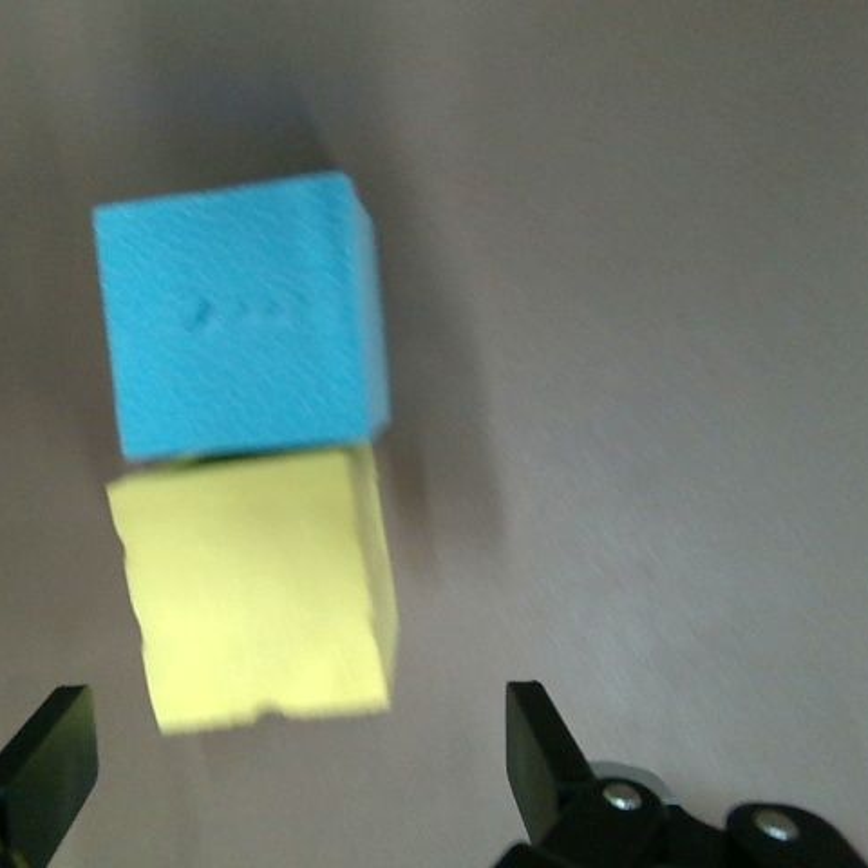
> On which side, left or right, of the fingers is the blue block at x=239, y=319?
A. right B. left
B
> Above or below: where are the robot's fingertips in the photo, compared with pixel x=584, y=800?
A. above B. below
A
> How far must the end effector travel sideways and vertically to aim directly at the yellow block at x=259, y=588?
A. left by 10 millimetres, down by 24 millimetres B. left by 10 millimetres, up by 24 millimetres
B
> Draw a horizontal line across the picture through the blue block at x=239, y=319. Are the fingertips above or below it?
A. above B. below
B
